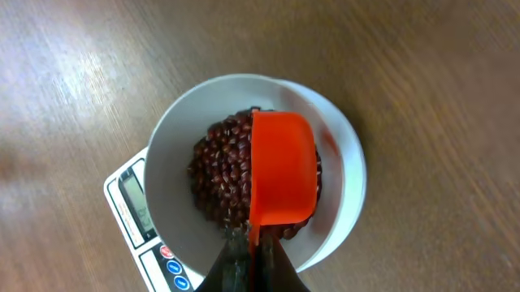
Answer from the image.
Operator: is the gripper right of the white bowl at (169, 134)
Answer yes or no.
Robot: yes
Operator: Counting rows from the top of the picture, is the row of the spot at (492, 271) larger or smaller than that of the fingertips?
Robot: larger
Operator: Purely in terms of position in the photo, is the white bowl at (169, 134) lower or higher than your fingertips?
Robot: higher
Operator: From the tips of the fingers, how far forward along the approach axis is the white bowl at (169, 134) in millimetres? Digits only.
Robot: 89
